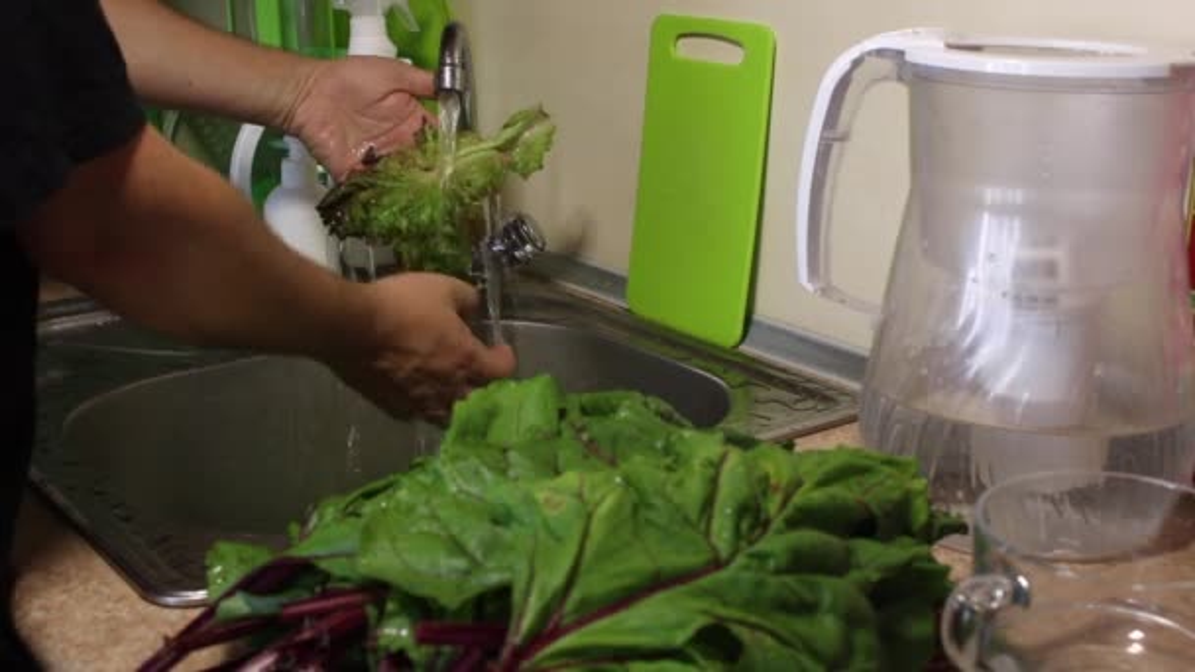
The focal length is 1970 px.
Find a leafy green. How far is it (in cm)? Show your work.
Position in the image: (437, 191)
Endpoints: (339, 236), (555, 132)
Apparent size = √((555 − 339)² + (236 − 132)²) = 240 px
Real size ≈ 17.9 cm
Distance from the camera = focal length × real size ÷ apparent size = 1970 × 17.9 ÷ 240 = 146.9 cm
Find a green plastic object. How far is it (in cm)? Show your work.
Position in the image: (702, 179)
Endpoints: (690, 333), (710, 18)
Apparent size = √((710 − 690)² + (333 − 18)²) = 316 px
Real size ≈ 24.0 cm
Distance from the camera = focal length × real size ÷ apparent size = 1970 × 24.0 ÷ 316 = 149.6 cm
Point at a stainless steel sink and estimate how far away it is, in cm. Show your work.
Position in the image: (311, 433)
Endpoints: (34, 462), (842, 392)
Apparent size = √((842 − 34)² + (462 − 392)²) = 811 px
Real size ≈ 61.2 cm
Distance from the camera = focal length × real size ÷ apparent size = 1970 × 61.2 ÷ 811 = 148.7 cm
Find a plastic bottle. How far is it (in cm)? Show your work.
Position in the image: (299, 207)
Endpoints: (287, 136), (311, 260)
Apparent size = √((311 − 287)² + (260 − 136)²) = 126 px
Real size ≈ 10.5 cm
Distance from the camera = focal length × real size ÷ apparent size = 1970 × 10.5 ÷ 126 = 164.2 cm
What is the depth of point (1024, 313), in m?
1.114
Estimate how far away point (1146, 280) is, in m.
1.126
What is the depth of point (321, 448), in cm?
154.1
